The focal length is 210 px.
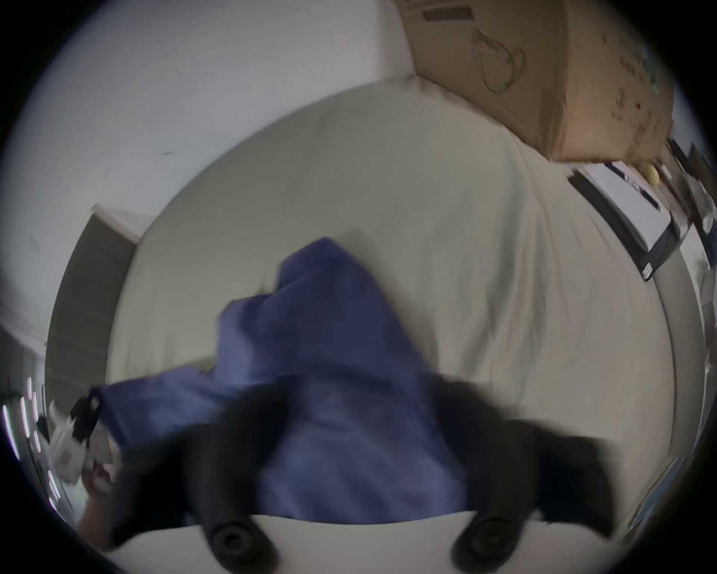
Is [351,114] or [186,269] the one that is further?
[351,114]

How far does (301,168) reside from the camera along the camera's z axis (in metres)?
0.296

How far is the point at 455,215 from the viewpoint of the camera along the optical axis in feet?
0.595

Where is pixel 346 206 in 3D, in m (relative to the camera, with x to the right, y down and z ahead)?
(-0.013, -0.091, 0.227)

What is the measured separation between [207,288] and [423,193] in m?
0.301

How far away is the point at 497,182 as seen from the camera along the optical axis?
0.183 metres

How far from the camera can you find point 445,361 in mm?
137

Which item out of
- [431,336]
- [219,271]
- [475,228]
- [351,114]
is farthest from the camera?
[351,114]

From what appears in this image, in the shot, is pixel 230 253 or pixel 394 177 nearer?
pixel 394 177

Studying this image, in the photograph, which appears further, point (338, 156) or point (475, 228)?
point (338, 156)

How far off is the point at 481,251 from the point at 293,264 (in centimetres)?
15.5

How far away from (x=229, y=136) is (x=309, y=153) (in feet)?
1.768

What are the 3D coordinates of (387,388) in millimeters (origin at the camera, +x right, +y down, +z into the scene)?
(16, 54, 105)

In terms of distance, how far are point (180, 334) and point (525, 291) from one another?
415 mm

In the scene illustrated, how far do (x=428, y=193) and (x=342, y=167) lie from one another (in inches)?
5.17

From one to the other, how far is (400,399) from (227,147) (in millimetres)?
899

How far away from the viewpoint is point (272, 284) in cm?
21.2

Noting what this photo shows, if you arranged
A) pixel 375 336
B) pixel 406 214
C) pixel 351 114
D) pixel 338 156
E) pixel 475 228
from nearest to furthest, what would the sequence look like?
pixel 375 336 < pixel 475 228 < pixel 406 214 < pixel 338 156 < pixel 351 114

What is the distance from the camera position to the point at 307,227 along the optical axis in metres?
0.231

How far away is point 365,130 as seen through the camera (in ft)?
0.978

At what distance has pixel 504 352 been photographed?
12.5 cm

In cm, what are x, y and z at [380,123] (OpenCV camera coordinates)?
(3.9, -28.5, 29.8)

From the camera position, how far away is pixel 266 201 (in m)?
0.285
